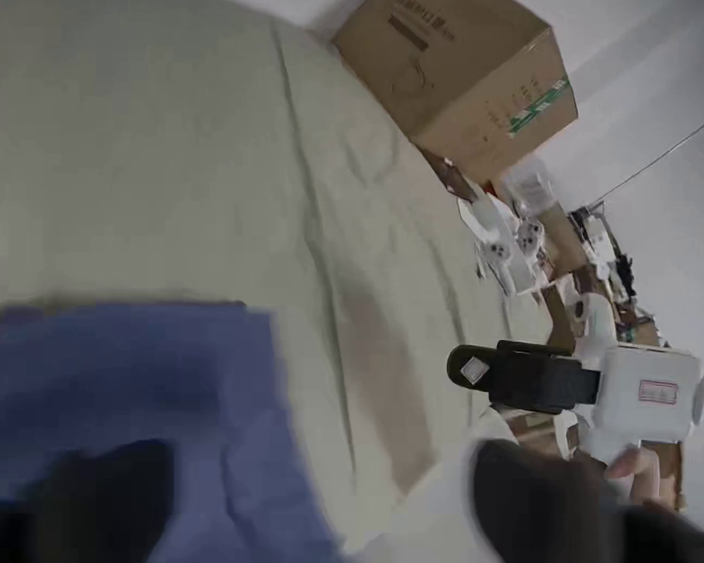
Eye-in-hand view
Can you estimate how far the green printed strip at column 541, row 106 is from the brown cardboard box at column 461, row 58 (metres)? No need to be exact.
0.31 m
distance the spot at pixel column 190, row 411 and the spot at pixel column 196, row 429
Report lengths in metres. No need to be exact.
0.01 m
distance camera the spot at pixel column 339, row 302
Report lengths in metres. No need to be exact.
0.29 m
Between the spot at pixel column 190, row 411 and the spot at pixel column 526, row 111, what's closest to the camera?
The spot at pixel column 190, row 411
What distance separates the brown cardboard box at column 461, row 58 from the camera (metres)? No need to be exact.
0.63 m
